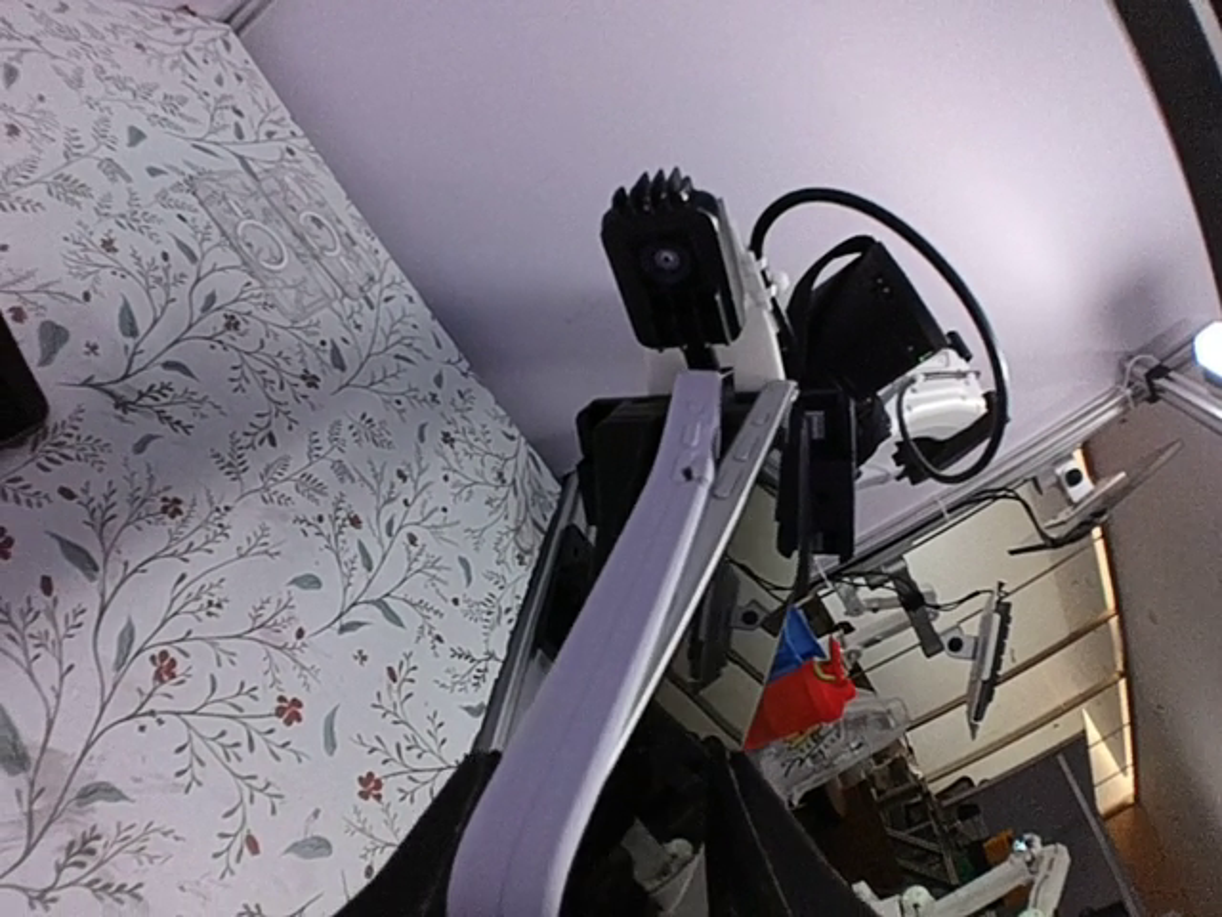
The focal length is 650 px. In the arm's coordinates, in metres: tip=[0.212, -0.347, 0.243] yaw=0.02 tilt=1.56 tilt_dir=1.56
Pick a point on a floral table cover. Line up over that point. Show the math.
Floral table cover: pixel (273, 511)
Where the gripper would land: (104, 899)
Error right in the image ~ -0.027 m, after correcting for the viewing angle (in raw pixels, the point is right of the landing spot)
Error up in the image ~ 0.241 m
Image right, in the arm's axes = (cos(yaw), sin(yaw)) = (cos(0.02), sin(0.02)) = (1.000, 0.020)
Image up, in the arm's axes = (-sin(yaw), cos(yaw)) = (-0.020, 1.000)
Move = error right * image right + error up * image up = -0.027 * (1.000, 0.020) + 0.241 * (-0.020, 1.000) = (-0.032, 0.240) m
New position = tip + move = (0.212, -0.347) + (-0.032, 0.240) = (0.180, -0.107) m
Length of the move = sqrt((-0.032)**2 + 0.240**2) = 0.242 m
Already lined up (within 0.02 m)? 0.242 >= 0.02, so no
